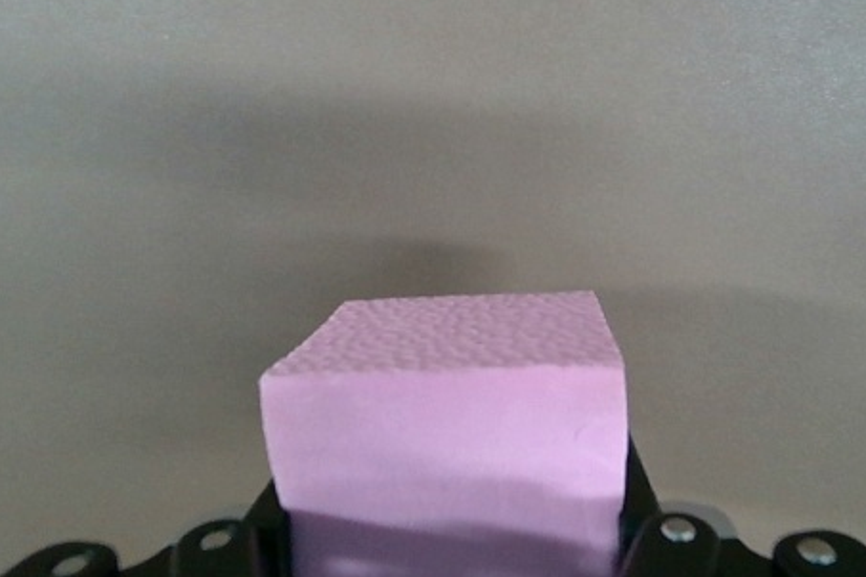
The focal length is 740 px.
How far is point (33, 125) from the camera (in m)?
0.262
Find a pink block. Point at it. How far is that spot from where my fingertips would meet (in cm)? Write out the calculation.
Where the fingertips would meet: pixel (468, 455), depth ~ 16.4 cm
Pink block: pixel (446, 432), depth ~ 11.8 cm
Ahead = object depth - fingertip depth = 11.8 - 16.4 = -4.6 cm
Right of the fingertips ~ 0.0 cm
Down from the fingertips ~ -2.0 cm
Straight-line distance = sqrt(ahead**2 + right**2 + down**2) = sqrt((-4.6)**2 + 0.0**2 + (-2.0)**2) = 5.0 cm
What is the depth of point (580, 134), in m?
0.245
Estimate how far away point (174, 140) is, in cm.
25.8
